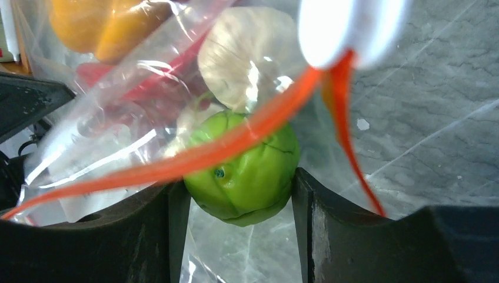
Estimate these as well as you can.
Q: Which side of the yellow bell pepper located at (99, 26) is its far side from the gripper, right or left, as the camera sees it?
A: left
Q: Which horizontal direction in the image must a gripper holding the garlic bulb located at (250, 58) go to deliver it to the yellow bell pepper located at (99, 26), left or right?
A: left
